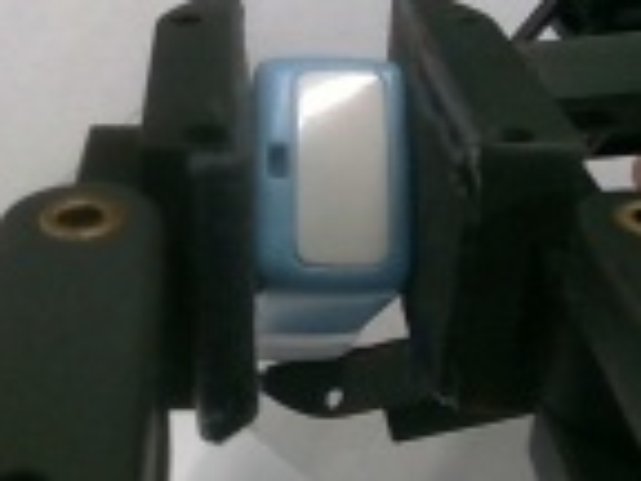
the small blue-and-white block at (322, 198) behind the surface at (77, 318) (depth): 0.034 meters.
the surface at (300, 126) behind the surface at (73, 447) (depth): 0.045 meters.
the surface at (549, 77) behind the surface at (11, 220) (depth): 0.068 meters.
